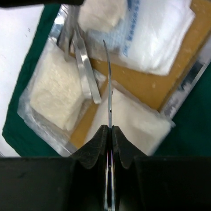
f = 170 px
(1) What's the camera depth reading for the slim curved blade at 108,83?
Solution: 208 mm
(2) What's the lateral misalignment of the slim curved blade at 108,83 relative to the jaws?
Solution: right: 1 mm
